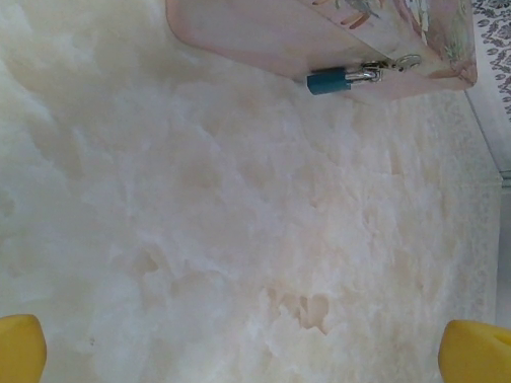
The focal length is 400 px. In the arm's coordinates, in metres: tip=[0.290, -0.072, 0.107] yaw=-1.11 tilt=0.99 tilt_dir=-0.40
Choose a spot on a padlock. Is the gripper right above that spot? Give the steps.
Padlock: at (330, 80)
Going straight down, the gripper lands at: (58, 297)
Offset right in the picture ≈ 0.153 m
Offset up in the picture ≈ 0.127 m
Picture right, in the arm's axes = (cos(yaw), sin(yaw)) = (cos(-1.11), sin(-1.11)) = (0.445, -0.896)
Picture up, in the arm's axes = (-sin(yaw), cos(yaw)) = (0.896, 0.445)
Move = offset right × picture right + offset up × picture up = 0.153 × (0.445, -0.896) + 0.127 × (0.896, 0.445) = (0.182, -0.081) m
Goal = tip + move = (0.290, -0.072) + (0.182, -0.081) = (0.472, -0.153) m
Distance to move = √(0.182² + (-0.081)²) = 0.199 m
Lined up (within 0.02 m)? 0.199 ≥ 0.02, so no
